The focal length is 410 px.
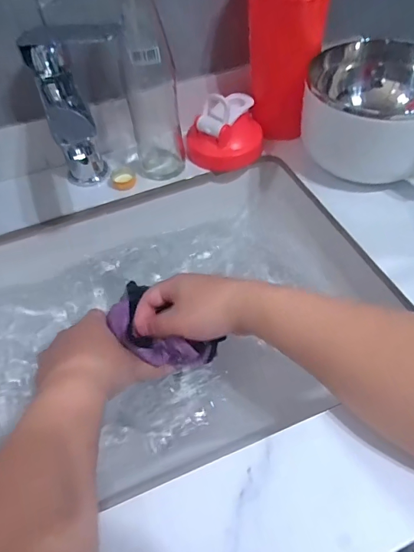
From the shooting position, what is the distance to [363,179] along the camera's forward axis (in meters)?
0.437

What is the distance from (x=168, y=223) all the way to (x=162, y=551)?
427mm

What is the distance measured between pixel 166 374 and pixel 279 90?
33.8cm

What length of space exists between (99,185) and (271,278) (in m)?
0.233

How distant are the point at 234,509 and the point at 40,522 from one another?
119 millimetres

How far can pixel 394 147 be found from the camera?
1.324ft

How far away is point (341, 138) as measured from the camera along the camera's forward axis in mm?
409

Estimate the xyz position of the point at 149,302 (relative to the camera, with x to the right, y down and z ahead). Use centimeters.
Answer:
(-5.8, 2.6, 41.3)

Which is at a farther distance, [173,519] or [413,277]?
[413,277]

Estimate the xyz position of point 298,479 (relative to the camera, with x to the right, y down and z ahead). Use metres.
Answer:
(0.062, 0.137, 0.279)

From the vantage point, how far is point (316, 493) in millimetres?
273

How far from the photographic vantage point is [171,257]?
20.83 inches

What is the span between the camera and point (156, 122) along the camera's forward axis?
0.487m

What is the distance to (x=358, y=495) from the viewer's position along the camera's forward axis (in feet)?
0.884

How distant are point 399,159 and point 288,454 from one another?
305 millimetres

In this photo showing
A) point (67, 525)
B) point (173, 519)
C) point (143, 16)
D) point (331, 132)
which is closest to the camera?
point (67, 525)

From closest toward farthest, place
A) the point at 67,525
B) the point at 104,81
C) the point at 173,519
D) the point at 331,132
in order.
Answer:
the point at 67,525
the point at 173,519
the point at 331,132
the point at 104,81

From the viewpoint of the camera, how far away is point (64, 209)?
1.521 feet

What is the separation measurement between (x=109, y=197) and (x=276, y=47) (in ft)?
0.800

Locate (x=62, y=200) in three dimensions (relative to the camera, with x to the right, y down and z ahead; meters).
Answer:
(-0.165, -0.087, 0.472)

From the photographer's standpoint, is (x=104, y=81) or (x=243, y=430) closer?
(x=243, y=430)

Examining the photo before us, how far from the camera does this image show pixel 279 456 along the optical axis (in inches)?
11.33

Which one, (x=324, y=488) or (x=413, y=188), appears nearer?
(x=324, y=488)
